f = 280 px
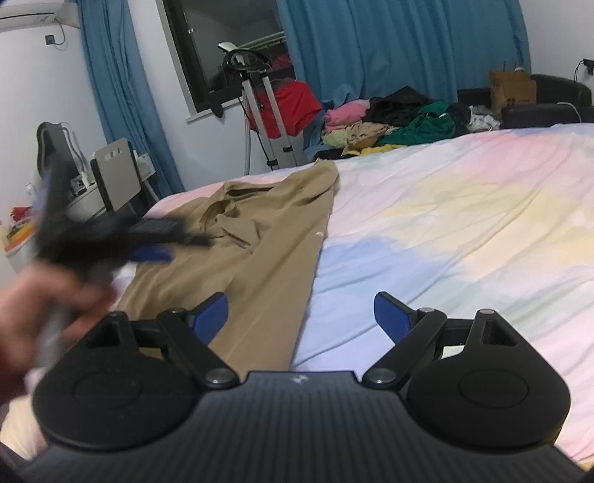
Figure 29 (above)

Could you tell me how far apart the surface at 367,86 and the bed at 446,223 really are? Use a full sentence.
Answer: The 3D distance between the surface at 367,86 and the bed at 446,223 comes to 140.7 cm.
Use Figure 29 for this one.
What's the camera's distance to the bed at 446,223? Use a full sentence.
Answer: From where the picture was taken, the bed at 446,223 is about 36.9 cm away.
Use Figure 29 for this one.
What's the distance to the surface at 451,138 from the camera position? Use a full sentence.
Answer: From where the picture was taken, the surface at 451,138 is about 103.1 cm away.
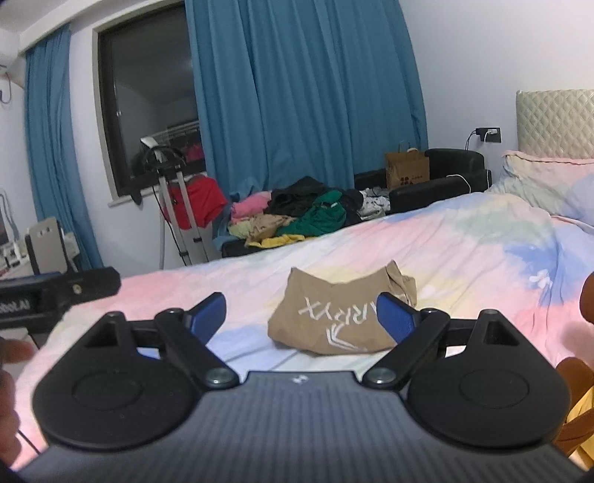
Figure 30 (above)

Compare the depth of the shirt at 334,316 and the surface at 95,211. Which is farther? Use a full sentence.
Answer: Between the shirt at 334,316 and the surface at 95,211, the greater distance from the camera belongs to the surface at 95,211.
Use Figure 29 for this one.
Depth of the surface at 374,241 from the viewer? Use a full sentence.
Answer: The estimated depth of the surface at 374,241 from the camera is 38.0 cm.
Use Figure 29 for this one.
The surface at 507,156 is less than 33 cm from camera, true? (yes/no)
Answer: No
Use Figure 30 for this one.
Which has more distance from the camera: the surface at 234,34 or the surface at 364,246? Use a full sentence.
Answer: Of the surface at 364,246 and the surface at 234,34, the camera is farther from the surface at 234,34.
